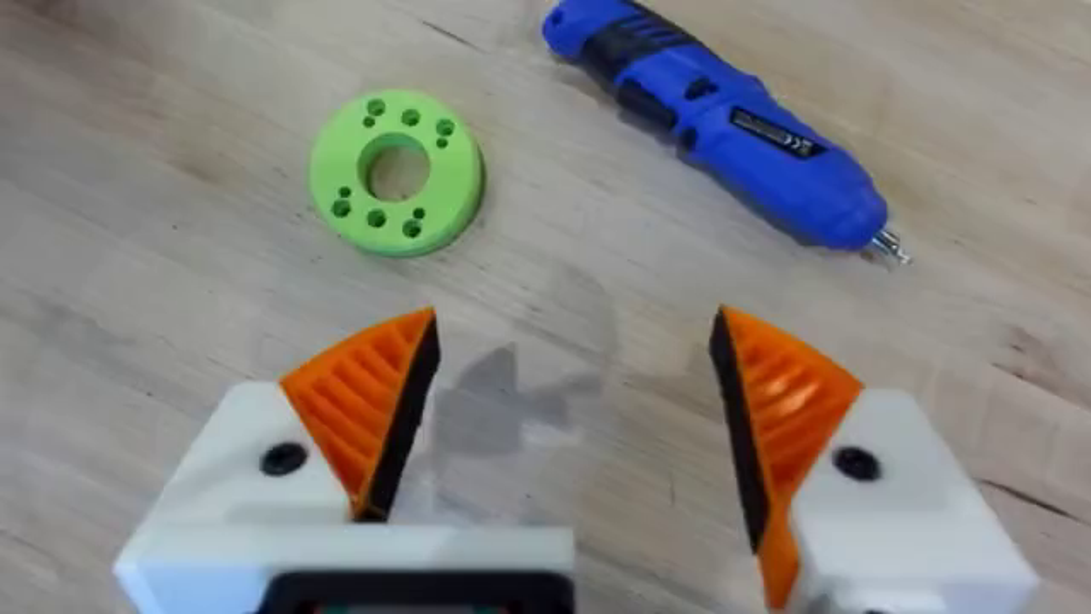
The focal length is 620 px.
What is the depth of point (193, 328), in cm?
33.3
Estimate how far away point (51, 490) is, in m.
0.32
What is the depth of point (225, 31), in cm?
35.7
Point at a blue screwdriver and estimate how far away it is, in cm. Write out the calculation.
Pixel: (716, 125)
Opposite edges: (702, 170), (763, 87)
Apparent size = sqrt((763 - 702)**2 + (170 - 87)**2) = 103 px
True size ~ 5.1 cm
Depth = focal length * true size / apparent size = 620 * 5.1 / 103 = 30.7 cm
